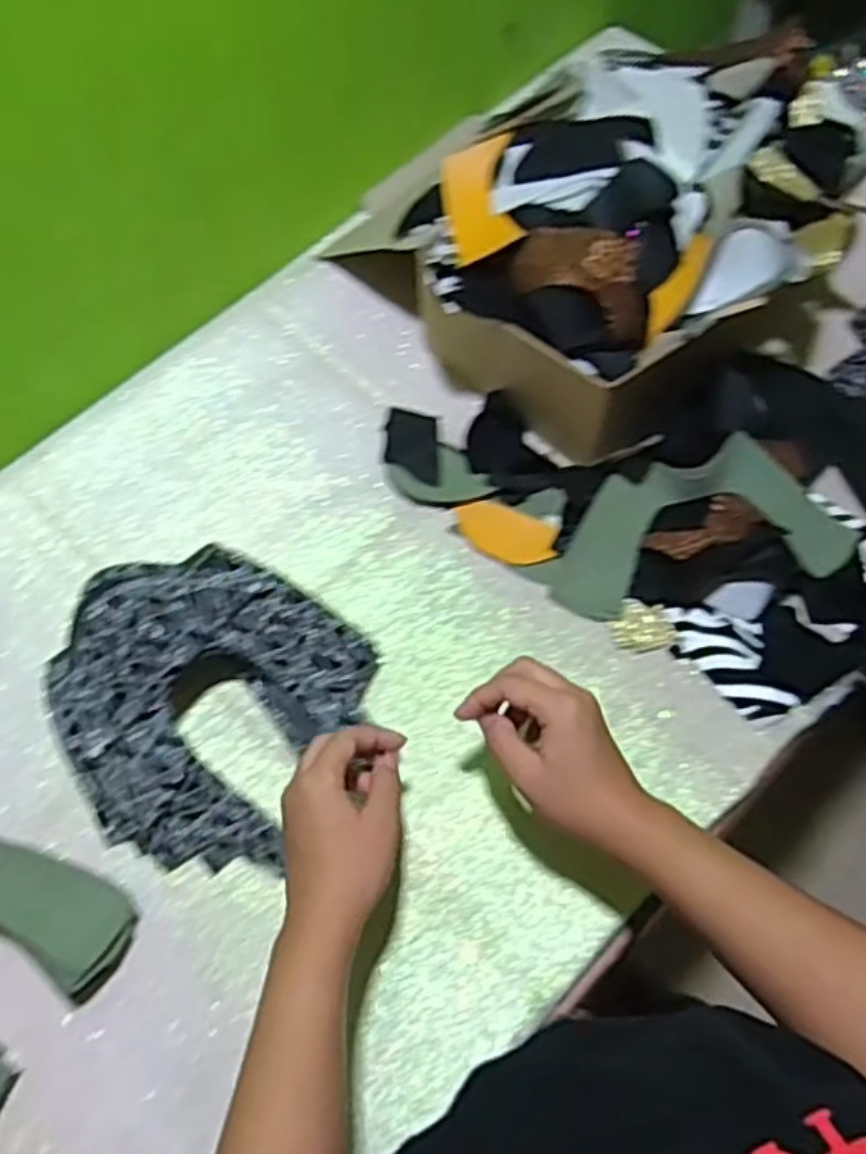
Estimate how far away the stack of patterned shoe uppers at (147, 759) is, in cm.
59.1
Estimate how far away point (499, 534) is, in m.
0.689
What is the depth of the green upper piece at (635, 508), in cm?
65.6
